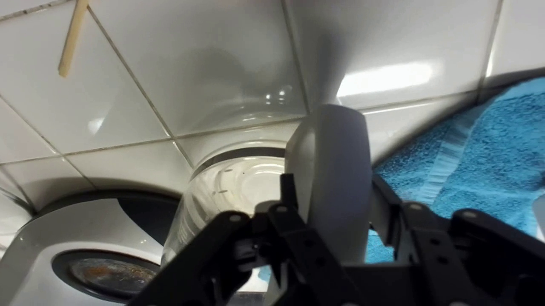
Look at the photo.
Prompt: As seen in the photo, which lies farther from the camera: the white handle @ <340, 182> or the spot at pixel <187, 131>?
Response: The spot at pixel <187, 131>

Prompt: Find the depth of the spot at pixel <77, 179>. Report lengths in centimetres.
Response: 30.5 centimeters

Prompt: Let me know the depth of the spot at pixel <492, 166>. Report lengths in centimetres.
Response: 23.6 centimeters

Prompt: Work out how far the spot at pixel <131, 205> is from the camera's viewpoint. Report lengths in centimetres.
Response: 27.4 centimeters

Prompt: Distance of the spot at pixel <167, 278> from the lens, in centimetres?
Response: 8.8 centimeters

